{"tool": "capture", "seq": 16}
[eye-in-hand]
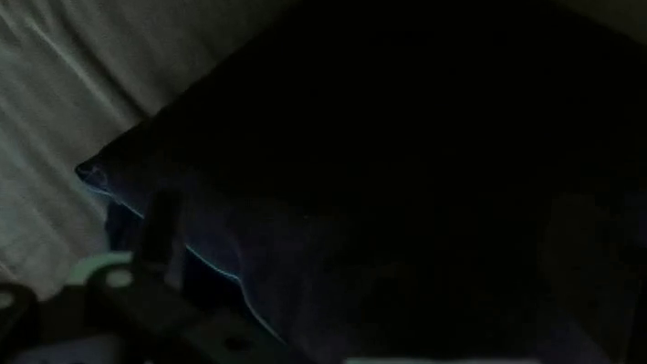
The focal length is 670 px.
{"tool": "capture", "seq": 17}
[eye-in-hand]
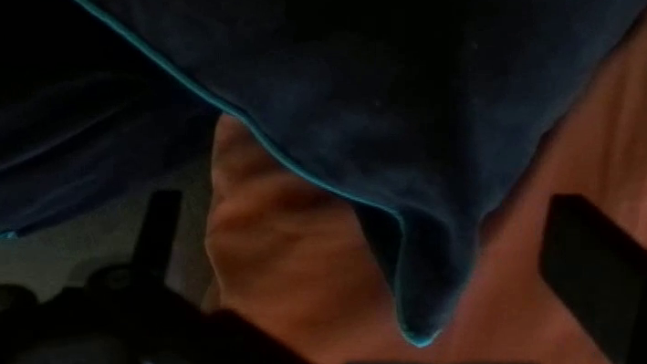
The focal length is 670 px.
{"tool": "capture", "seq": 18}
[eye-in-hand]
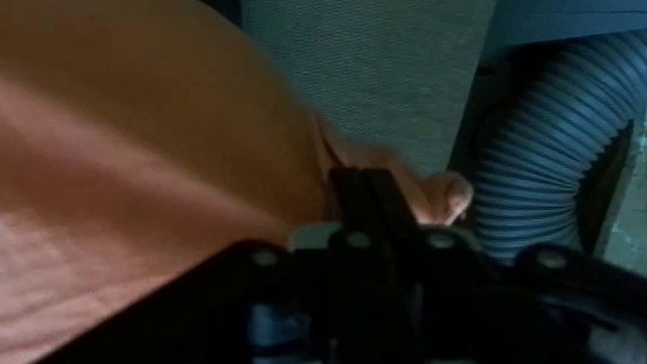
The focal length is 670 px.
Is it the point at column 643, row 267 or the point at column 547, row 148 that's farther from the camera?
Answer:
The point at column 643, row 267 is more distant.
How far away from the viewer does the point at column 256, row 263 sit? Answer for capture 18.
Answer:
Looks like 118mm.
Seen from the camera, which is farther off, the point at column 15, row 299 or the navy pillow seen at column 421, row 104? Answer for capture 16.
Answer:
The navy pillow seen at column 421, row 104.
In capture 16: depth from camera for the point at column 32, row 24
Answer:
Depth: 727mm.
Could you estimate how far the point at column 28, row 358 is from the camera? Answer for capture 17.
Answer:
Somewhere near 98mm.
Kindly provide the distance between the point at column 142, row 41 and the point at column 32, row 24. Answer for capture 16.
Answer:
Close to 130mm.
